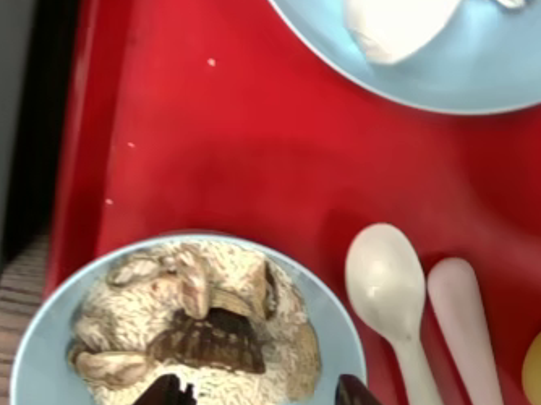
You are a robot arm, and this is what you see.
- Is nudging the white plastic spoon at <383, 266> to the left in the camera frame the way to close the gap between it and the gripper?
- yes
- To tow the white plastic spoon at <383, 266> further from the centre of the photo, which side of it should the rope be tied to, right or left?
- right
